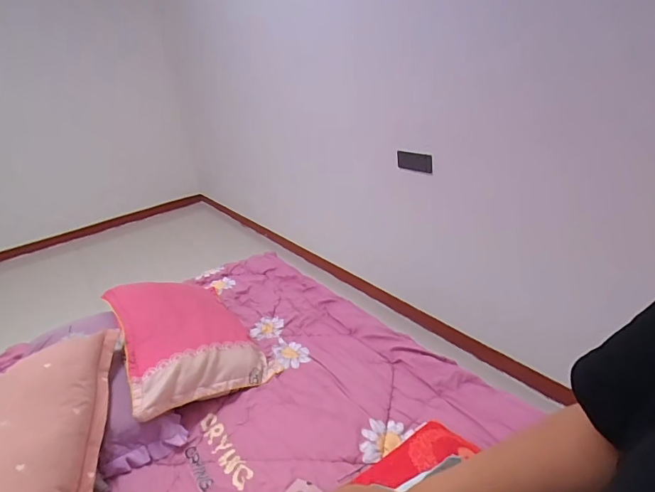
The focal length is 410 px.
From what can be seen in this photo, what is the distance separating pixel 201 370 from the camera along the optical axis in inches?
42.51

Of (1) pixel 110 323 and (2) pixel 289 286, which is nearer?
(1) pixel 110 323

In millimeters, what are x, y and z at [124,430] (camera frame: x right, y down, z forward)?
(-477, 433, 965)

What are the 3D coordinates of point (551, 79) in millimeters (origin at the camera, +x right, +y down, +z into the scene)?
(460, -341, 843)

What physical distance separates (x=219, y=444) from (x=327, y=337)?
43.8 centimetres

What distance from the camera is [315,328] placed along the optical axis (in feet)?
4.320

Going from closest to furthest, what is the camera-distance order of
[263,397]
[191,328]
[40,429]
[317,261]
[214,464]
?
1. [40,429]
2. [214,464]
3. [263,397]
4. [191,328]
5. [317,261]

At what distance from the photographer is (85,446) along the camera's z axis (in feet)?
2.894

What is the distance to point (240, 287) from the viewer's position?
160.6 centimetres

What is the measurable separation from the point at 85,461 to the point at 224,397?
13.27 inches

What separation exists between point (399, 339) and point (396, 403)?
0.204 m

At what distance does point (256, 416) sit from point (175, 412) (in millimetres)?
208

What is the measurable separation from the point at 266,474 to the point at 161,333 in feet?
1.743

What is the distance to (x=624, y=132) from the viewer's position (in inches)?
38.22

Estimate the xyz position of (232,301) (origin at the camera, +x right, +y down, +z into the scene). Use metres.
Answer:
(-0.353, 0.205, 1.527)

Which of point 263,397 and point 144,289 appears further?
point 144,289

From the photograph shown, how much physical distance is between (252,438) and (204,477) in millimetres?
128

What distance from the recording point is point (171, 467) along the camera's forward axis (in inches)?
37.24

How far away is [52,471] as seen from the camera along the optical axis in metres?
0.805

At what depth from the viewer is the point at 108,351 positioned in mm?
1097

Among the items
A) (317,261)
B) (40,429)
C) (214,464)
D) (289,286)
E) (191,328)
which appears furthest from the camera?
(317,261)

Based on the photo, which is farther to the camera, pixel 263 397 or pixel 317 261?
pixel 317 261

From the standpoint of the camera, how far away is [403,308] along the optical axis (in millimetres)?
2104
